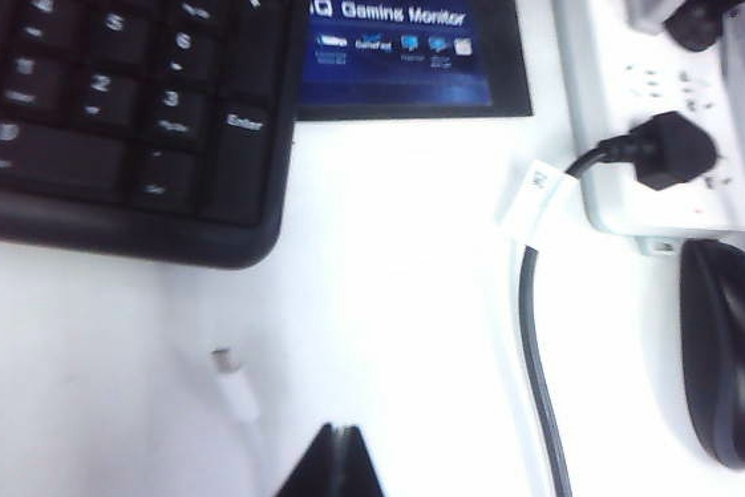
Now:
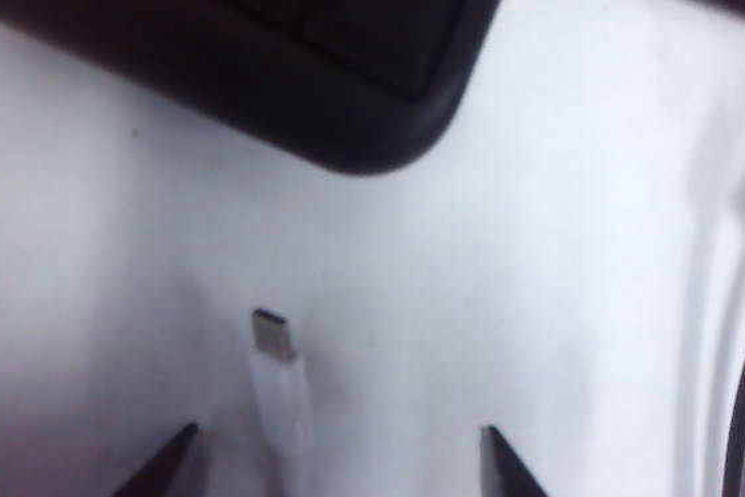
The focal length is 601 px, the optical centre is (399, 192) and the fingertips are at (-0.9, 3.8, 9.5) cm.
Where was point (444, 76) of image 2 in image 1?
[269, 212]
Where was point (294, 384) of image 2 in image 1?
[240, 383]
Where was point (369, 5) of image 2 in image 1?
[224, 195]
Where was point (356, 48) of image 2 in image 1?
[224, 213]
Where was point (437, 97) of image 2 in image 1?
[268, 221]
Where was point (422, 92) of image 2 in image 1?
[259, 222]
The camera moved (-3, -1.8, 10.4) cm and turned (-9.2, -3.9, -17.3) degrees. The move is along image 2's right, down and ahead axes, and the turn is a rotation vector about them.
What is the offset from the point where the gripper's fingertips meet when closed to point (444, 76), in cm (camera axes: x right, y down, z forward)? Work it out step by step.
Same point in image 1: (269, 212)
Lens distortion: small
With the camera's turn undone = (269, 212) rotated by (9.2, 3.9, 17.3) degrees = (324, 83)
Shift in x = 324 - 444 = -120 px
Pixels from centre = 324 - 399 = -75 px
Depth = (focal length * move right - pixels from centre * move ahead) / shift = (601 * (-3) - (-75) * 10.4) / (-120) = (-1803 - (-780)) / (-120) = -1023 / (-120) = 8.5 cm
Right of the camera = (x - centre x) * depth / focal length = (444 - 399) * 8.5 / 601 = 0.6 cm
Down from the camera = (y - centre y) * depth / focal length = (76 - 192) * 8.5 / 601 = -1.6 cm
Offset = (right, down, depth) - fingertips = (0.6, -1.6, 8.5) - (-0.9, 3.8, 9.5) = (1.5, -5.4, -1.0) cm
Between the fingers? no
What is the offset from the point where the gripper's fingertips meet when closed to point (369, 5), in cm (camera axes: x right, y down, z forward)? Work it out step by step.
Same point in image 1: (224, 195)
Lens distortion: small
With the camera's turn undone = (224, 195) rotated by (9.2, 3.9, 17.3) degrees = (286, 53)
Shift in x = 286 - 369 = -83 px
Pixels from centre = 286 - 399 = -113 px
Depth = (focal length * move right - pixels from centre * move ahead) / shift = (601 * (-3) - (-113) * 10.4) / (-83) = (-1803 - (-1175.2)) / (-83) = -627.8 / (-83) = 7.6 cm
Right of the camera = (x - centre x) * depth / focal length = (369 - 399) * 7.6 / 601 = -0.4 cm
Down from the camera = (y - centre y) * depth / focal length = (5 - 192) * 7.6 / 601 = -2.4 cm
Offset = (right, down, depth) - fingertips = (-0.4, -2.4, 7.6) - (-0.9, 3.8, 9.5) = (0.5, -6.2, -1.9) cm
Between the fingers? no
